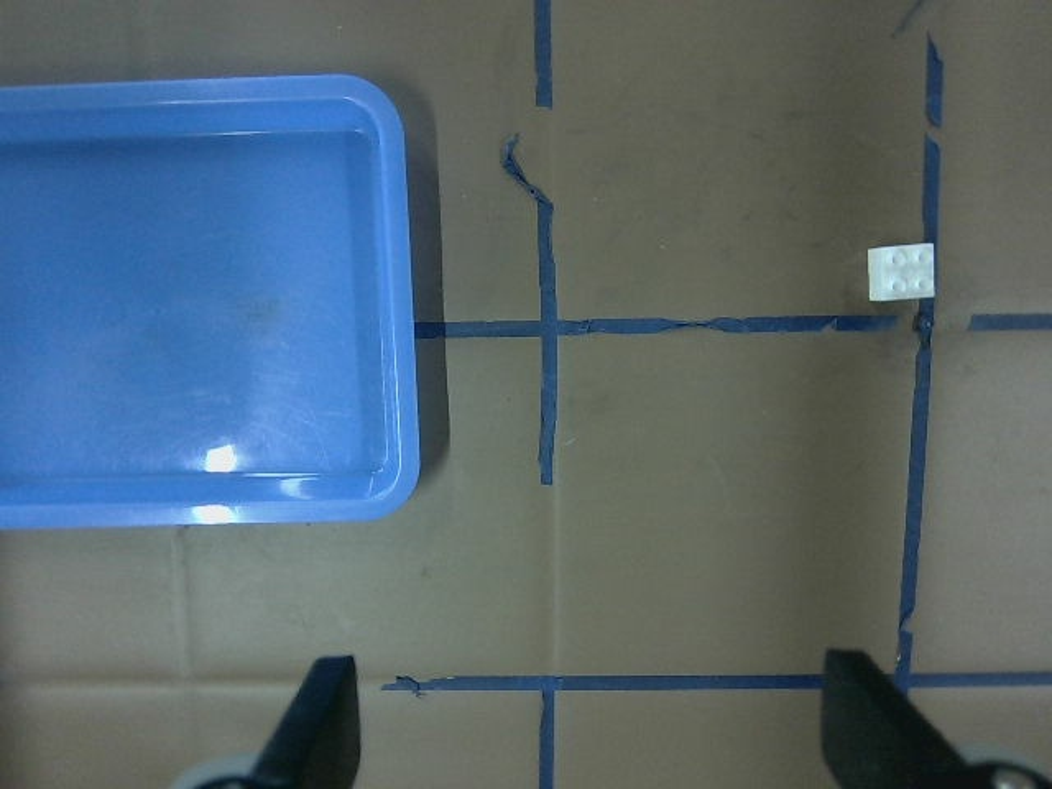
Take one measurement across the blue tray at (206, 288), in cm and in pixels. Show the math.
Actual size ≈ 26.1 cm
Edge pixels: (200, 80), (210, 521)
Size in pixels = √((210 − 200)² + (521 − 80)²) = 441 px
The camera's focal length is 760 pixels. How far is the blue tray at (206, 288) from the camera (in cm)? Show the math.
Depth = focal length × actual size ÷ size in pixels = 760 × 26.1 ÷ 441 = 45.0 cm
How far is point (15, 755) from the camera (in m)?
0.530
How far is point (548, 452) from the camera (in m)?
0.495
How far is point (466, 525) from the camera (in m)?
0.503
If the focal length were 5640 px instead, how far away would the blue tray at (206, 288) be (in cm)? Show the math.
Depth = focal length × actual size ÷ size in pixels = 5640 × 26.1 ÷ 441 = 333.8 cm
